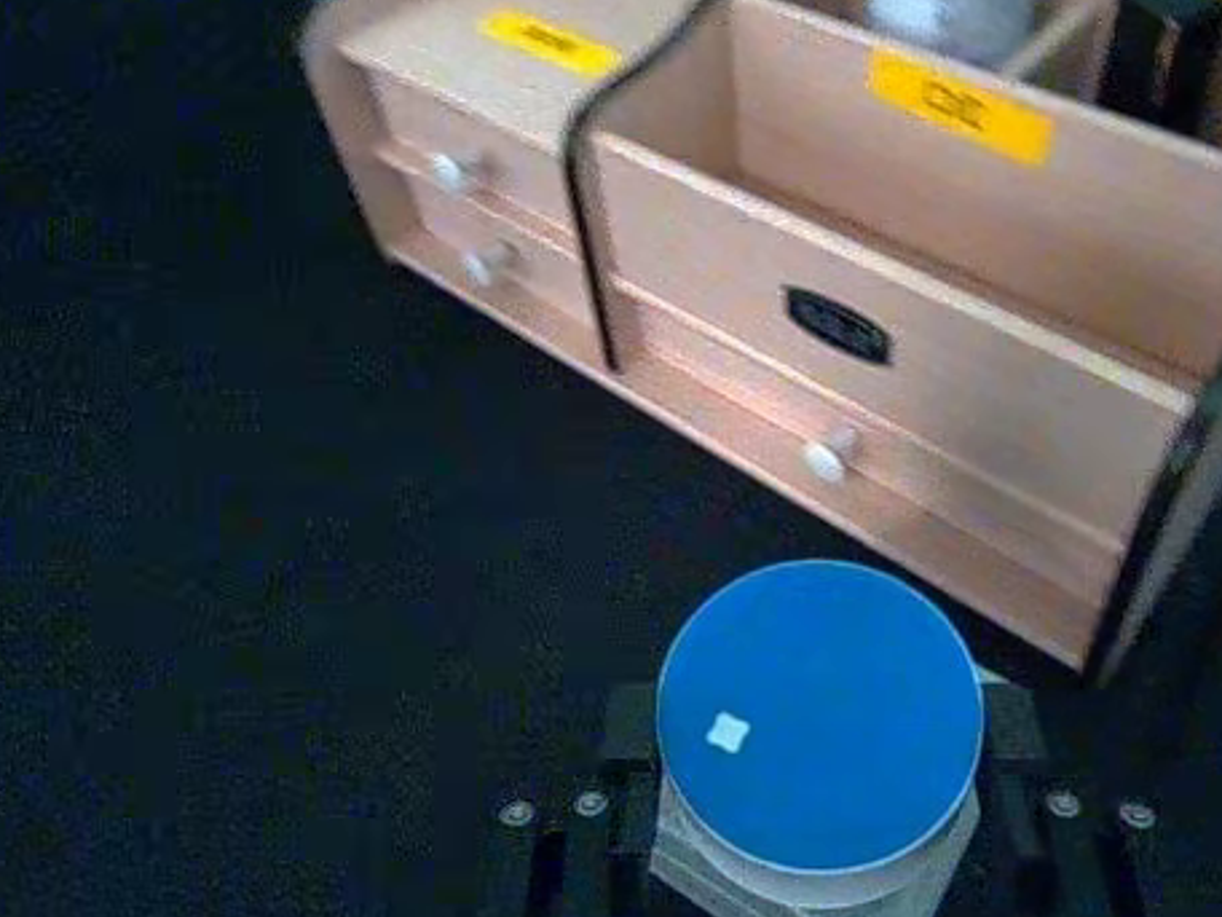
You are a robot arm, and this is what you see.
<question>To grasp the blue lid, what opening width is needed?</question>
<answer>45 millimetres.</answer>
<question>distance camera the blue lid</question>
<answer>148 millimetres.</answer>
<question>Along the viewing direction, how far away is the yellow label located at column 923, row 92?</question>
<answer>263 millimetres.</answer>
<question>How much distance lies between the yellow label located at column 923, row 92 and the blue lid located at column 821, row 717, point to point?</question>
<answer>169 millimetres.</answer>
